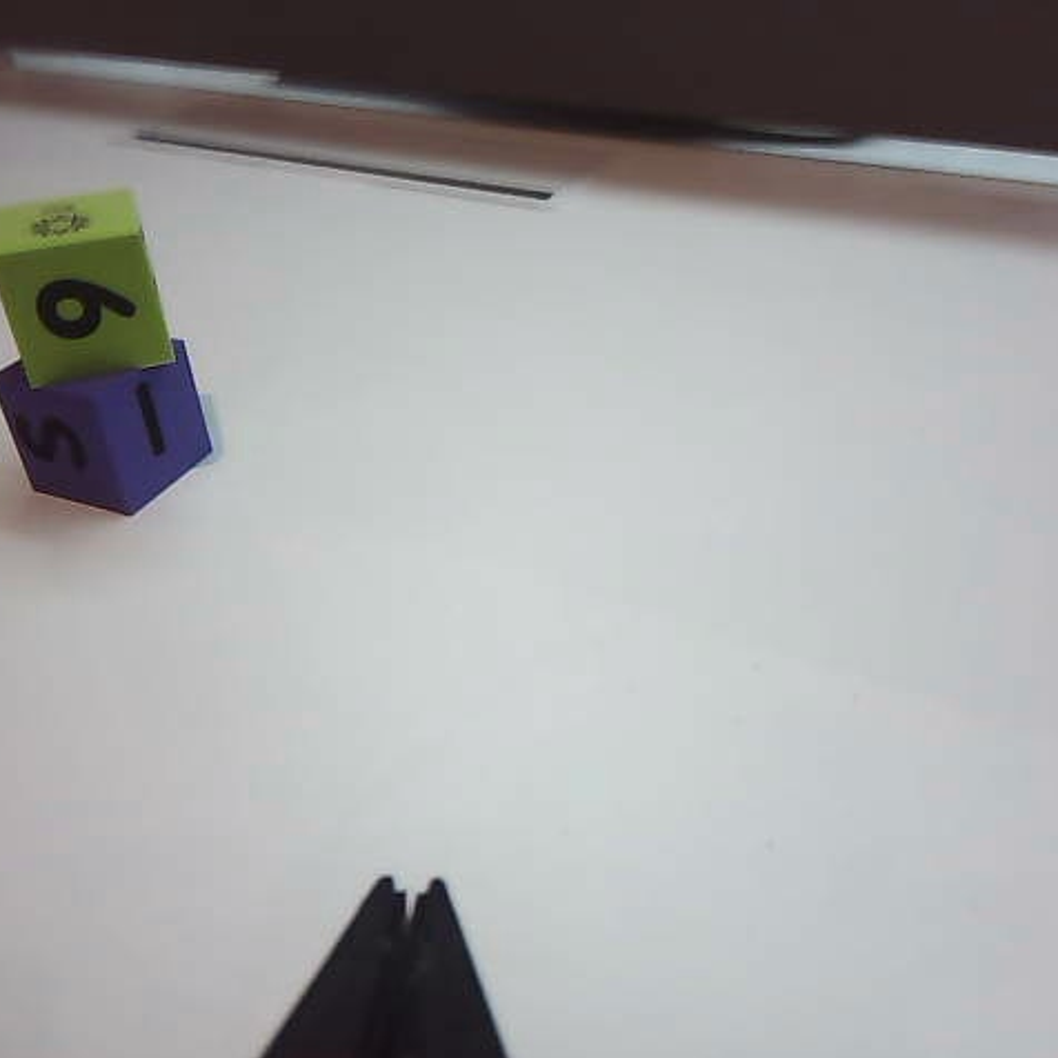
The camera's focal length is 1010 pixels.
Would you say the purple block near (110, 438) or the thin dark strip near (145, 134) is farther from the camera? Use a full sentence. Given the purple block near (110, 438) and the thin dark strip near (145, 134), the farther one from the lens is the thin dark strip.
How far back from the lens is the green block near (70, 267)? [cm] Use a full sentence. Measured from the camera, the green block near (70, 267) is 34.7 cm away.
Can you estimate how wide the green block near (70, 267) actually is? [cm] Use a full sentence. Edge to edge, the green block near (70, 267) spans 4.9 cm.
